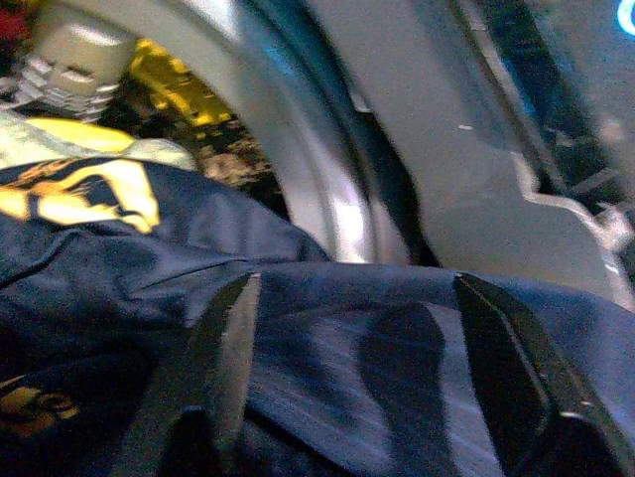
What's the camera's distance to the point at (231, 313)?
~8.9 centimetres
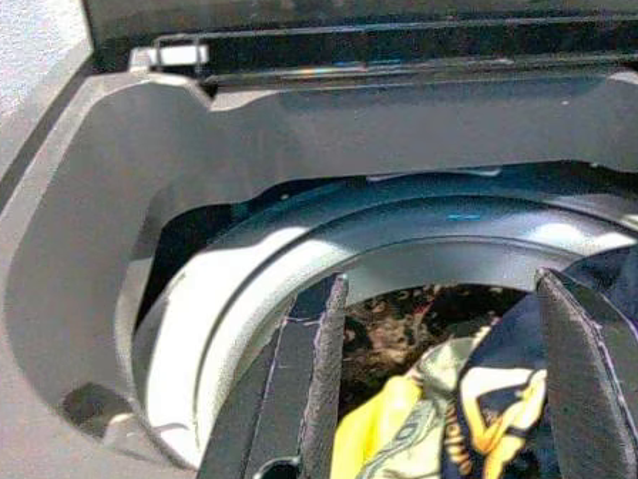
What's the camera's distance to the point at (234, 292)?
~39.2 centimetres
